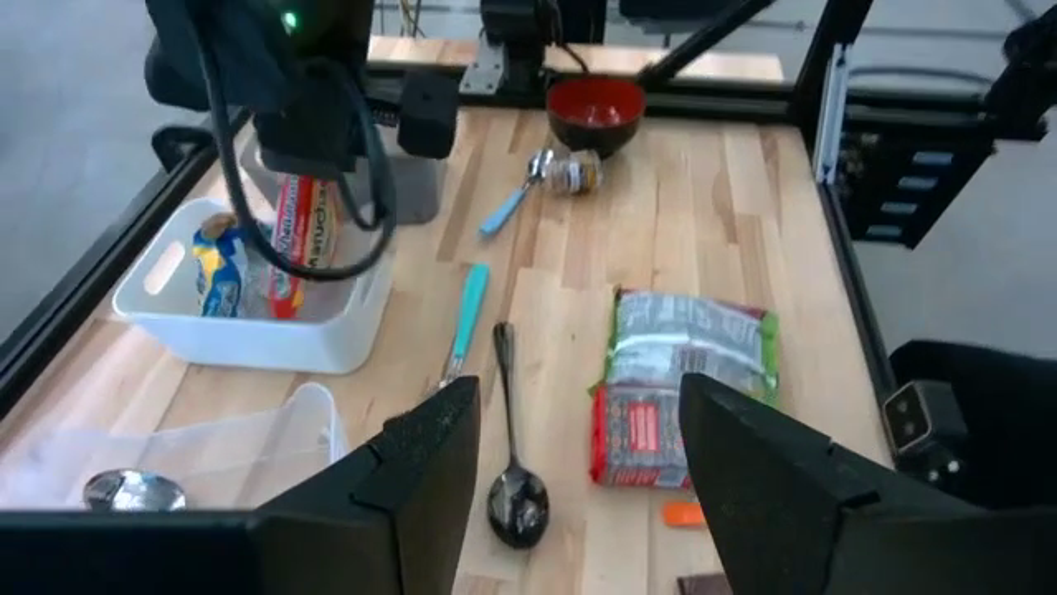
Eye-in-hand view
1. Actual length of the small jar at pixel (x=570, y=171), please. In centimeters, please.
It's about 6 cm long.
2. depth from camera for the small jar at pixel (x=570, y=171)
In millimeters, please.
The camera is 588 mm from the small jar at pixel (x=570, y=171).
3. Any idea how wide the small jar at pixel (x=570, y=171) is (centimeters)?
5 cm
